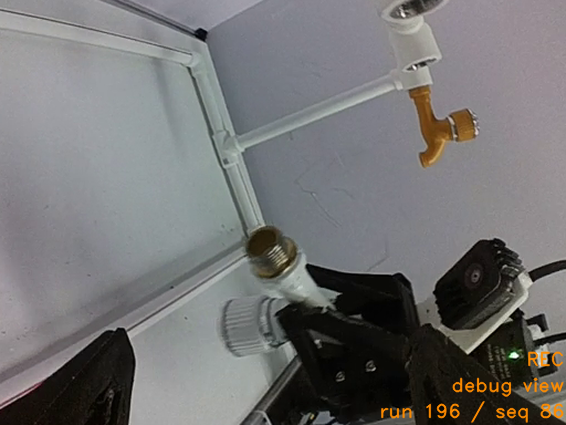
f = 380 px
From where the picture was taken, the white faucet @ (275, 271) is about 17.4 centimeters away.
